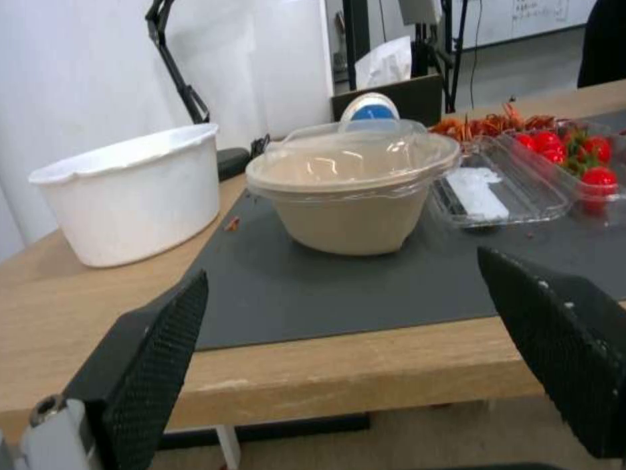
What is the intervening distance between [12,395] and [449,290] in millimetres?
322

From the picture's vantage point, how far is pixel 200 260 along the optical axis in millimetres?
356

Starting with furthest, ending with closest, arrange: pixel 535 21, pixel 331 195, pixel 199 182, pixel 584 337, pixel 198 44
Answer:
1. pixel 535 21
2. pixel 198 44
3. pixel 199 182
4. pixel 331 195
5. pixel 584 337

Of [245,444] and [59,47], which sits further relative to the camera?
[245,444]

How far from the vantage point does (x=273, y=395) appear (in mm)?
194

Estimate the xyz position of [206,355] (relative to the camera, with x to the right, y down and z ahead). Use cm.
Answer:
(-7.5, 6.4, 22.6)

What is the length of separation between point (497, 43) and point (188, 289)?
2786 millimetres

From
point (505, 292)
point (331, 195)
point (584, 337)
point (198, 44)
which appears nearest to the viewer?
point (584, 337)

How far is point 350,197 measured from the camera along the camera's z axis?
235 millimetres

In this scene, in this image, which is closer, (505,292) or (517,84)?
(505,292)

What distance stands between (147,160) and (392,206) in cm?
26.0

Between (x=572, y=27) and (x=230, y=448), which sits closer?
(x=230, y=448)

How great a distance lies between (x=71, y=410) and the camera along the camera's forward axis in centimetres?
6.6

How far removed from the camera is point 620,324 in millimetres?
70

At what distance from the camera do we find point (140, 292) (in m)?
0.326

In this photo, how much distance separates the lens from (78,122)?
0.816m

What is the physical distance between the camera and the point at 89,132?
822 mm

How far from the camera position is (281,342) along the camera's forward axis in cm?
22.2

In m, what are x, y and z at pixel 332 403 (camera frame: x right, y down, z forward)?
(0.011, 0.075, 0.191)

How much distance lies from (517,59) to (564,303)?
3.048m

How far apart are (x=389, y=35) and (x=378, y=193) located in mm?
2569

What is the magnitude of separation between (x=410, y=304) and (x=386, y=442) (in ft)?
3.165

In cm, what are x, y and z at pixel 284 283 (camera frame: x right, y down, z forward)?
(-2.5, 3.2, 28.1)
